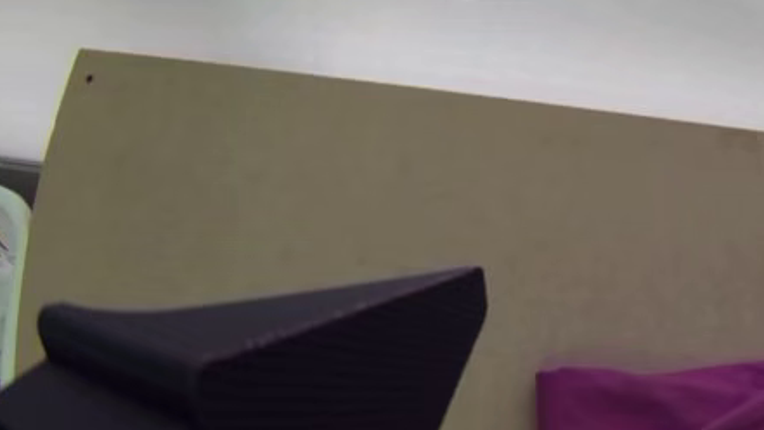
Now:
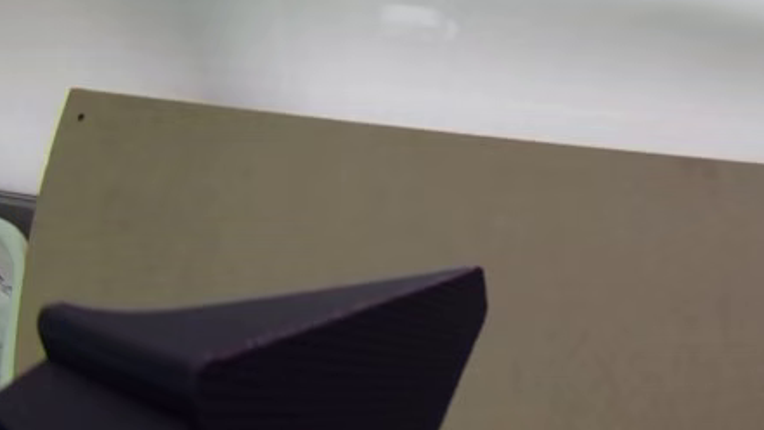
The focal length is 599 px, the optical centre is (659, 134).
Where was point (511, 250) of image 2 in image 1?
[544, 223]
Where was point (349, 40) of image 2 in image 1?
[375, 0]
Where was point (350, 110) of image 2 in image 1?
[374, 73]
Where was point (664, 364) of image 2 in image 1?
[699, 345]
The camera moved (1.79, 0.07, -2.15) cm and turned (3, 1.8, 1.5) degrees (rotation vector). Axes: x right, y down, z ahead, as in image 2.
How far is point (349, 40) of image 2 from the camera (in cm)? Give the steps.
Match in image 1: (375, 0)
Lens distortion: too large to triangulate
Depth by eye ≈ 43.8 cm
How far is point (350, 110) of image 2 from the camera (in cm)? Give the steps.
Match in image 1: (374, 73)
Lens distortion: too large to triangulate
Depth by eye ≈ 51.0 cm
